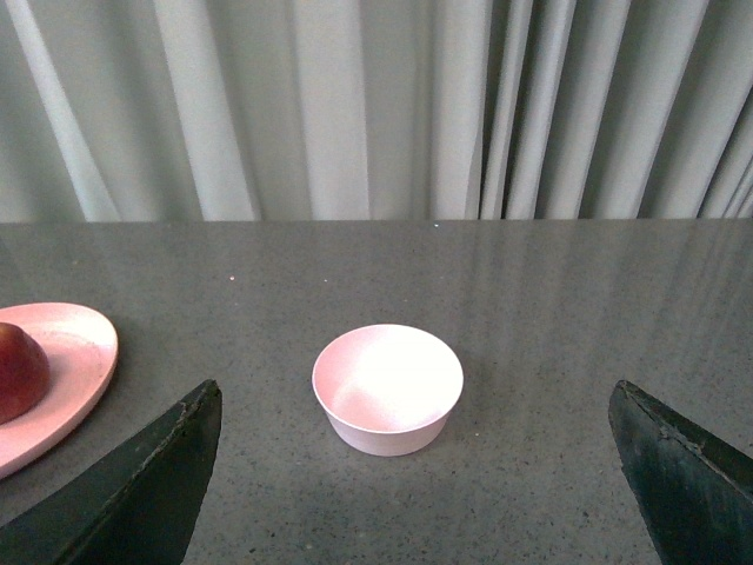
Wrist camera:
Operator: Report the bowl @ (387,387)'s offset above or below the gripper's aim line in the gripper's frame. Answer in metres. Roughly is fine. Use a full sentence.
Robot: The up/down move of the end effector in its own frame that lines it up with the bowl @ (387,387) is 0.22 m down.
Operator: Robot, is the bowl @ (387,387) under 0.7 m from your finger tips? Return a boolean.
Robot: True
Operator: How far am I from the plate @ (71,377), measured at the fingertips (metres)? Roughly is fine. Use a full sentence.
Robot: The gap between the jaw tips and the plate @ (71,377) is about 0.44 m.
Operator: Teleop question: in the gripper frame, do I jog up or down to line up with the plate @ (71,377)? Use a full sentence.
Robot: In gripper coordinates, the vertical direction toward the plate @ (71,377) is down.
